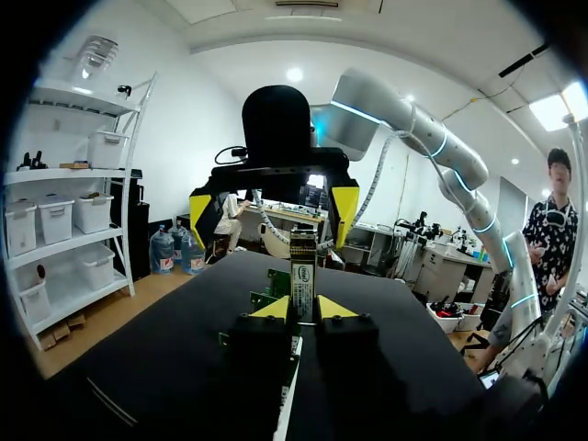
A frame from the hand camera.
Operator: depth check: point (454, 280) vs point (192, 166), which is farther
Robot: Farther: point (192, 166)
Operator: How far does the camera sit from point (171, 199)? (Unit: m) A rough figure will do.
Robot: Estimated at 2.0 meters.
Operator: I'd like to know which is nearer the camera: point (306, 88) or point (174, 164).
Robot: Going with point (174, 164).
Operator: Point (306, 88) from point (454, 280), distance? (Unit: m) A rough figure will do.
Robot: That's roughly 3.1 meters.
